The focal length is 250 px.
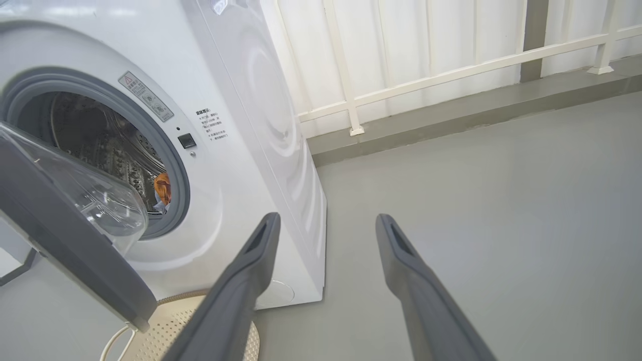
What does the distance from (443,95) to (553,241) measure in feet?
2.720

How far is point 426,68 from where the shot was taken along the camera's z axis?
41.86 inches

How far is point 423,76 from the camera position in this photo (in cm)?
108.1

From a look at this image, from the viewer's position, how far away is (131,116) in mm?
369

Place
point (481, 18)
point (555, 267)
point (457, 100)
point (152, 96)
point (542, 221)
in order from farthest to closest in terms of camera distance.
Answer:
1. point (457, 100)
2. point (481, 18)
3. point (542, 221)
4. point (555, 267)
5. point (152, 96)

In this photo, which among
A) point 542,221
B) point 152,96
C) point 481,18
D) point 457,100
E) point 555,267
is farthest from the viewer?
point 457,100

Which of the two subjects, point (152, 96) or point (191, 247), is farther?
point (191, 247)

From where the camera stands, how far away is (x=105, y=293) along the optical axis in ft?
0.778

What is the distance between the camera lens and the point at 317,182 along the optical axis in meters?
0.800

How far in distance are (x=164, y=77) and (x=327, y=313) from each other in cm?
53.5

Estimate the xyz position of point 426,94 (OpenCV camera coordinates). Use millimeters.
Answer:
(492, -386, 1146)

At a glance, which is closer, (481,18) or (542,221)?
(542,221)

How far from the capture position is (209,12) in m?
0.340

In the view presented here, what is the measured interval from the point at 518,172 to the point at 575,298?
408 mm

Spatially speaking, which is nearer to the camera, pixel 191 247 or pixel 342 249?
pixel 191 247

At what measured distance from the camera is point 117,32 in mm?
298

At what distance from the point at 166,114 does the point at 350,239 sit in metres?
0.544

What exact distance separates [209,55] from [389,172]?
0.760m

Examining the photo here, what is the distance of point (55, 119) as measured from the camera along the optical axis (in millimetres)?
453

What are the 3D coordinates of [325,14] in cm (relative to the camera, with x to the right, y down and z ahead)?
(1.9, -62.8, 94.9)

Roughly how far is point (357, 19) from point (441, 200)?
0.760m

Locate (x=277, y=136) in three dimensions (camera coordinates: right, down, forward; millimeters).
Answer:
(-90, -85, 516)

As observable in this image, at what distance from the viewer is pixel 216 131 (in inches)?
14.06
